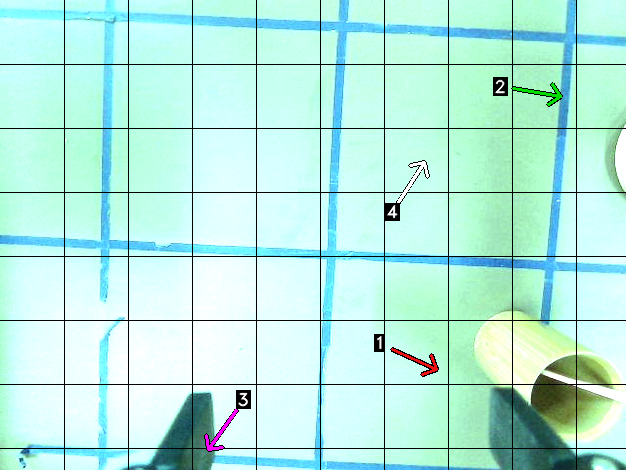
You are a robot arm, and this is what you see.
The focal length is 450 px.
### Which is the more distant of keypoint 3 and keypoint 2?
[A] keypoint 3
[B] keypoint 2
B

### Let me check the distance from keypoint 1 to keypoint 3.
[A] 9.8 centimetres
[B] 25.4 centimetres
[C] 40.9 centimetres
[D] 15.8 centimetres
C

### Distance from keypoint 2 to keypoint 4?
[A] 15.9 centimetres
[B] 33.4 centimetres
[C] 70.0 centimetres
A

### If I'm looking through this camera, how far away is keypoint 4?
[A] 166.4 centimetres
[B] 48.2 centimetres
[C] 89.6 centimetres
B

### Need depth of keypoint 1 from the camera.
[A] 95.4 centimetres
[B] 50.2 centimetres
B

